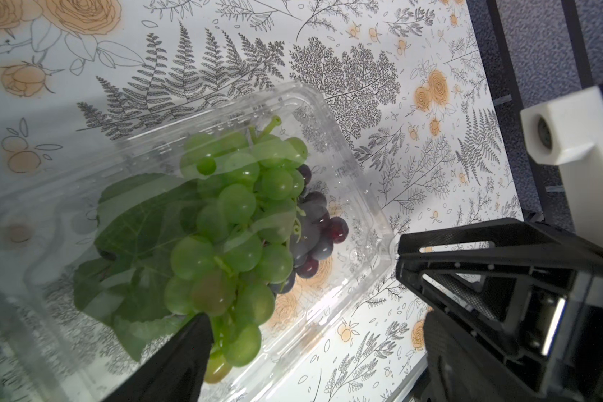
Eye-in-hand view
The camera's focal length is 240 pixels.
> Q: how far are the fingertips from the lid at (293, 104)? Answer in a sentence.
Measured at the fingertips, my distance to the lid at (293, 104) is 0.174 metres.
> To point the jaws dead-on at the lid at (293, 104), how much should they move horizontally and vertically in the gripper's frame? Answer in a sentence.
The sideways and vertical offset from the gripper's axis to the lid at (293, 104) is 0.018 metres left and 0.049 metres up.
